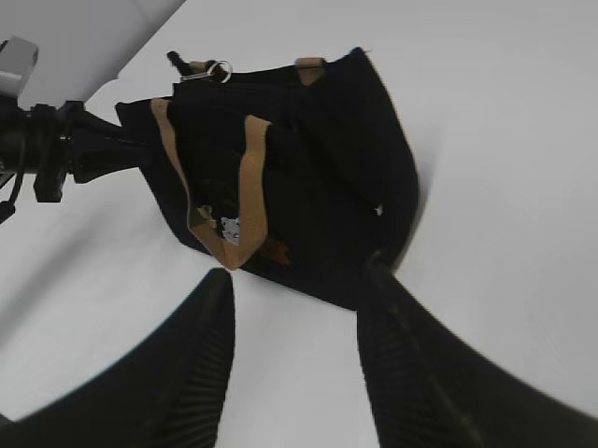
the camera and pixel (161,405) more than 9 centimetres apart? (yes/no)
no
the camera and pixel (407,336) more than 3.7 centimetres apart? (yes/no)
yes
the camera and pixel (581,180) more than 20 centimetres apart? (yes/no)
yes
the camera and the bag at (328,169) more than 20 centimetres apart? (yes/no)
yes
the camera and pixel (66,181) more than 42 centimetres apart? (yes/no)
yes
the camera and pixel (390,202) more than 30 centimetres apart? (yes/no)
yes
